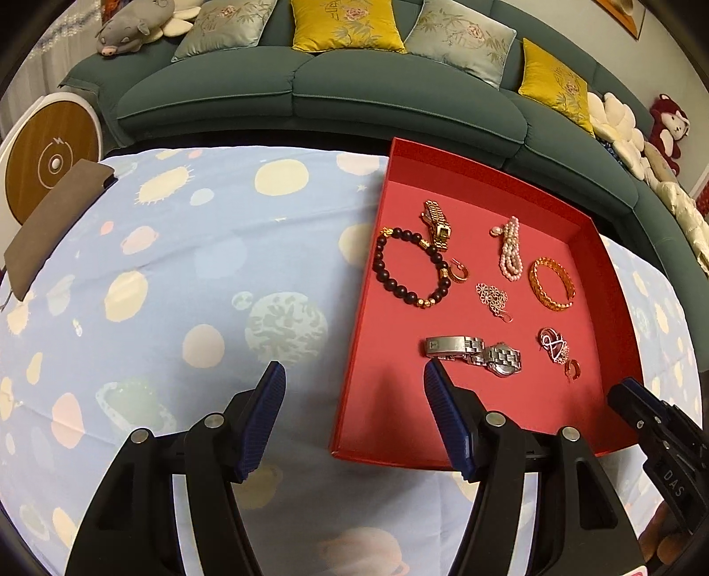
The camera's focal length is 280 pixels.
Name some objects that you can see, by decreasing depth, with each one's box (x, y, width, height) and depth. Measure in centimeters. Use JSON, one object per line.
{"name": "pearl bracelet", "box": [490, 216, 33, 65], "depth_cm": 21.6}
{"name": "gold wristwatch", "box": [421, 200, 31, 52], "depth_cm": 20.8}
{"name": "amber bracelet", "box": [529, 257, 47, 54], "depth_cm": 20.0}
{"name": "black bead bracelet", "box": [372, 228, 79, 80], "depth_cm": 18.3}
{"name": "silver wristwatch", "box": [425, 336, 97, 41], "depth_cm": 16.2}
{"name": "red box", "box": [331, 139, 311, 331], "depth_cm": 14.4}

